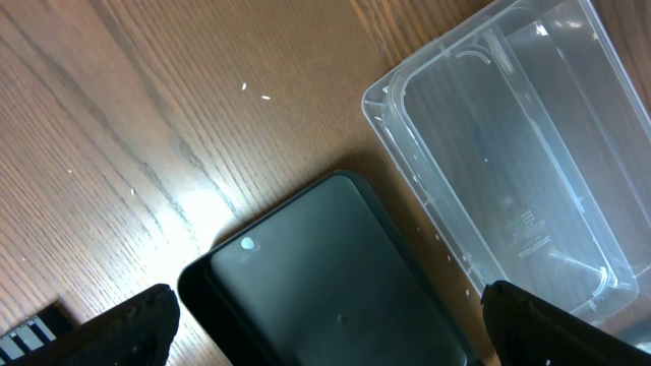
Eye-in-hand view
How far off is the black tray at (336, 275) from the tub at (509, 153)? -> Around 20.5 centimeters.
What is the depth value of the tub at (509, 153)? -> Estimated at 31.5 centimeters.
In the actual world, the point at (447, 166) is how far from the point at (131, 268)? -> Roughly 32.0 centimeters in a straight line.
